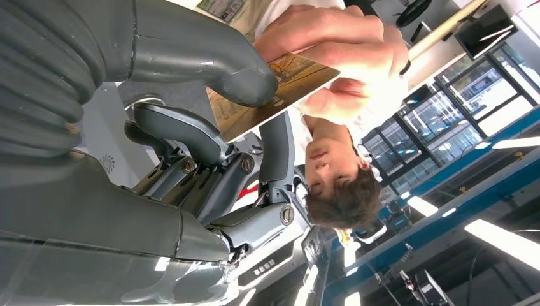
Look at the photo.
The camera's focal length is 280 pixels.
Depth reading at the surface at (491, 18) in centimetres? No need to be exact. Write numbers in words.
Answer: Two hundred ten centimetres.
What distance is the surface at (108, 137) from the camera at in centimetres? No need to be exact. Write numbers in words.
Answer: One hundred thirty-three centimetres.
From the camera's viewpoint, is the surface at (86, 130) closer in than the surface at (255, 30)? Reply YES or NO.
Answer: NO.
How far back from the lens is the surface at (131, 147) in centimetres? No need to be exact. Write numbers in words.
Answer: One hundred thirty-nine centimetres.
